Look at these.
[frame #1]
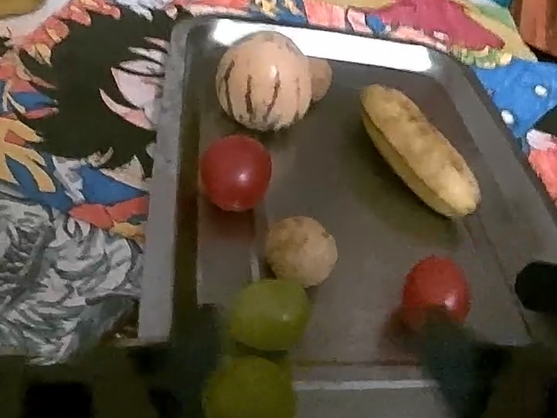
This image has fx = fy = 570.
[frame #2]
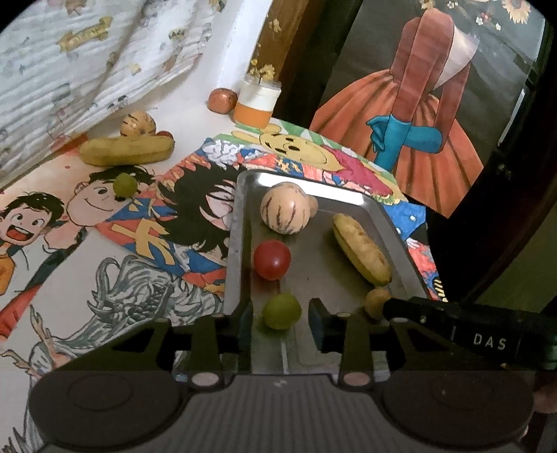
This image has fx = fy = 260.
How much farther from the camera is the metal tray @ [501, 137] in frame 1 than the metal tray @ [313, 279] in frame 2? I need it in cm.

10.2cm

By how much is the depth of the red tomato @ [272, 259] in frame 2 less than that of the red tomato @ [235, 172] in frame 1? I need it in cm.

3.5cm

